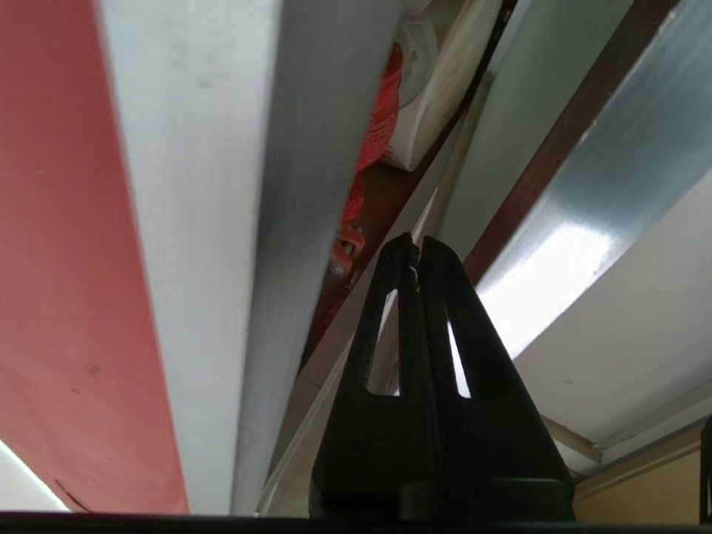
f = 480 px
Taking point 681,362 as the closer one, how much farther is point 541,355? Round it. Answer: around 18 centimetres
